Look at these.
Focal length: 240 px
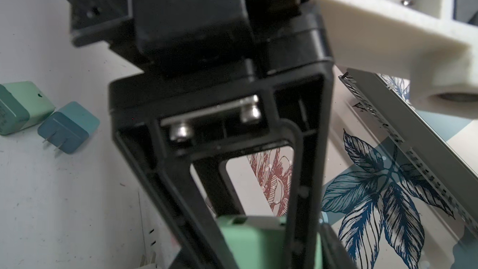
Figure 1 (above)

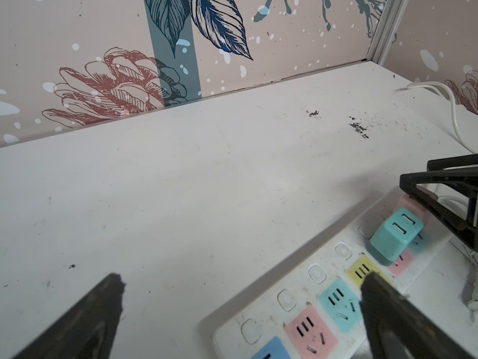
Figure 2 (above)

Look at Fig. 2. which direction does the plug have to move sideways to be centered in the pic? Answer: Left
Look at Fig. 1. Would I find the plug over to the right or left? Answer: Left
